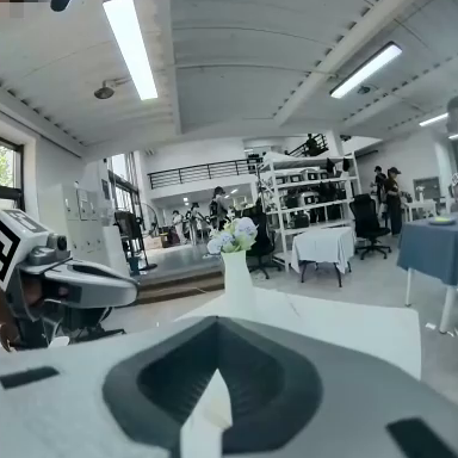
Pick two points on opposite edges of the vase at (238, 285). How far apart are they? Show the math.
True size: about 9.4 cm
Opposite edges: (224, 286), (253, 285)
Size in the image = sqrt((253 - 224)^2 + (286 - 285)^2) = 29 px
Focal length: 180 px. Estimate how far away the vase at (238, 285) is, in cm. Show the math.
Distance = focal length * true size / size in the image = 180 * 9.4 / 29 = 58.3 cm
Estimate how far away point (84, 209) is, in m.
2.104
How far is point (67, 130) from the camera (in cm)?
207.3
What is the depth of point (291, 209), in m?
2.888
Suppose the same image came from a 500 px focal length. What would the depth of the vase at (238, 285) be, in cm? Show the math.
Distance = focal length * true size / size in the image = 500 * 9.4 / 29 = 162.1 cm
